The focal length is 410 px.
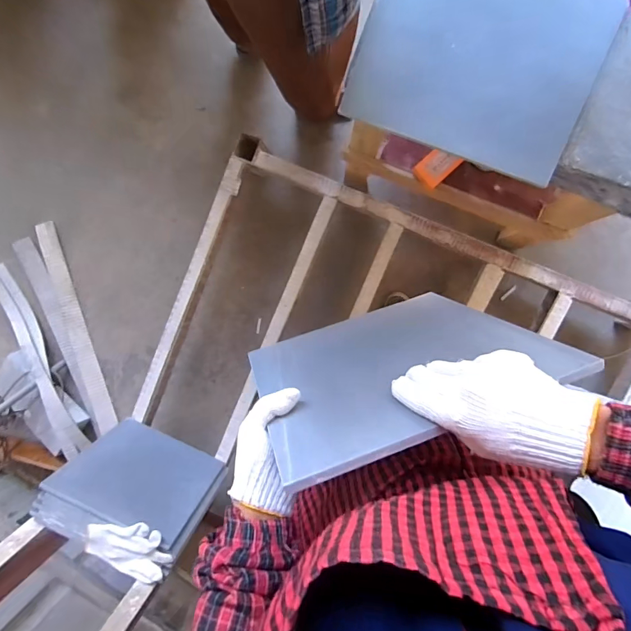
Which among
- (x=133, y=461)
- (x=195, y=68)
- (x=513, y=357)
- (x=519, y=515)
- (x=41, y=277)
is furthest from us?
(x=41, y=277)

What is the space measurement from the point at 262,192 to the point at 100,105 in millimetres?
583

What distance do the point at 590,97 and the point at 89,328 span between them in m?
1.336

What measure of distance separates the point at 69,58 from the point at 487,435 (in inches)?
59.27

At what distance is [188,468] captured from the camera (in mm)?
938

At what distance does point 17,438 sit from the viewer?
49.30 inches

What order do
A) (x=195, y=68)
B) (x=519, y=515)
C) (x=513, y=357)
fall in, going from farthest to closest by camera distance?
1. (x=195, y=68)
2. (x=513, y=357)
3. (x=519, y=515)

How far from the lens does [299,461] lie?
1.099ft

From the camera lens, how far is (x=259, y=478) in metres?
0.377

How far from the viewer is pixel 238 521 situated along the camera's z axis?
0.366m

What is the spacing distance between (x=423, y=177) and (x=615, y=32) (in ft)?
1.207

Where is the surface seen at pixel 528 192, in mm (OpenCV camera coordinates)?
(440, -254, 836)

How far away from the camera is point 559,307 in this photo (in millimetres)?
980

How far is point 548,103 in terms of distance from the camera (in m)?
0.543

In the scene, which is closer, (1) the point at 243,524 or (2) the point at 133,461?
(1) the point at 243,524

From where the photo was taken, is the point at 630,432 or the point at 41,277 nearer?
the point at 630,432

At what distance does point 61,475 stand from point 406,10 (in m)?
1.098

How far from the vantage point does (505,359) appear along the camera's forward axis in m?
0.337

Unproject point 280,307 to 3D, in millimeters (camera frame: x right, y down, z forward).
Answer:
(-91, -21, 1057)

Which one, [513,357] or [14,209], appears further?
[14,209]

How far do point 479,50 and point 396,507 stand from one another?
580 mm

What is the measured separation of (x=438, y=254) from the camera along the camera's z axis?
117.9 centimetres

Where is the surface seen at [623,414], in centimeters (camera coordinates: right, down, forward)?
(21.6, 6.9, 28.4)
